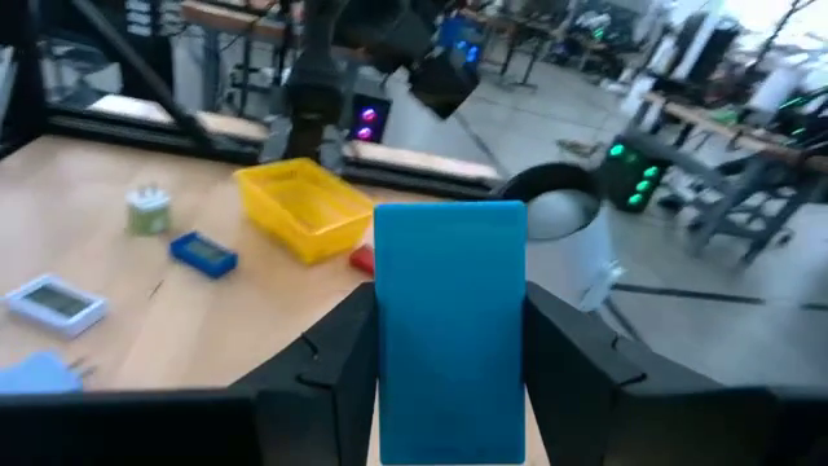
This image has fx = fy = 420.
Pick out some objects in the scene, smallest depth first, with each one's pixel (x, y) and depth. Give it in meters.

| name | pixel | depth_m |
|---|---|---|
| light blue object | [450, 278] | 0.092 |
| light blue object | [43, 372] | 0.281 |
| white digital timer | [47, 300] | 0.344 |
| white cylindrical bin | [569, 253] | 0.403 |
| small blue digital device | [192, 249] | 0.442 |
| green and white plug | [148, 207] | 0.447 |
| red object | [362, 259] | 0.505 |
| yellow plastic bin | [313, 211] | 0.575 |
| white cylindrical bin | [774, 92] | 2.594 |
| office chair | [778, 183] | 2.839 |

